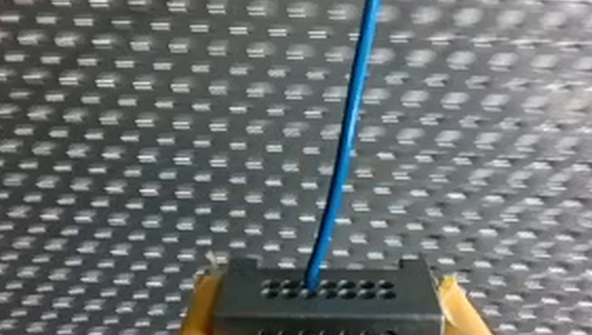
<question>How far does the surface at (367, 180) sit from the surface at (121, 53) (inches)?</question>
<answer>5.7 inches</answer>
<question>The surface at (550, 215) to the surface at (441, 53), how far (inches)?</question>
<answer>4.2 inches</answer>
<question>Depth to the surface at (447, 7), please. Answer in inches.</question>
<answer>12.0 inches</answer>
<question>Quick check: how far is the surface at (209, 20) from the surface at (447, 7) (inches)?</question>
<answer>4.6 inches</answer>
